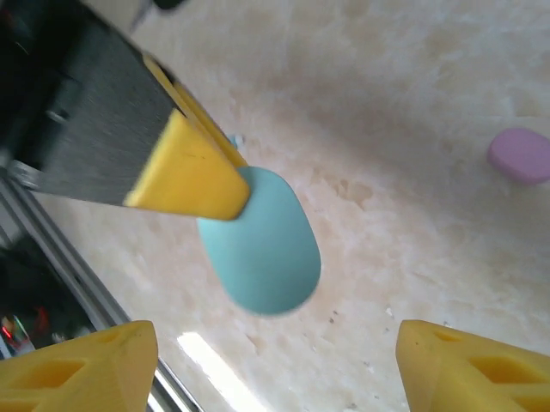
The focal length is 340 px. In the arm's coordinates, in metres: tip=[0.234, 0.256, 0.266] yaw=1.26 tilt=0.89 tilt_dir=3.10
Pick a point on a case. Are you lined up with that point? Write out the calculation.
Case: at (266, 253)
Where the gripper would land if lowered vertically: (357, 346)
Offset right in the image ≈ -0.011 m
Offset up in the image ≈ 0.030 m
Image right, in the arm's axes = (cos(yaw), sin(yaw)) = (cos(1.26), sin(1.26)) = (0.306, 0.952)
Image up, in the arm's axes = (-sin(yaw), cos(yaw)) = (-0.952, 0.306)
Move = offset right × image right + offset up × image up = -0.011 × (0.306, 0.952) + 0.030 × (-0.952, 0.306) = (-0.032, -0.001) m
Goal = tip + move = (0.234, 0.256) + (-0.032, -0.001) = (0.202, 0.255) m
Length of the move = √((-0.032)² + (-0.001)²) = 0.032 m
Lined up (within 0.02 m)? 0.032 ≥ 0.02, so no
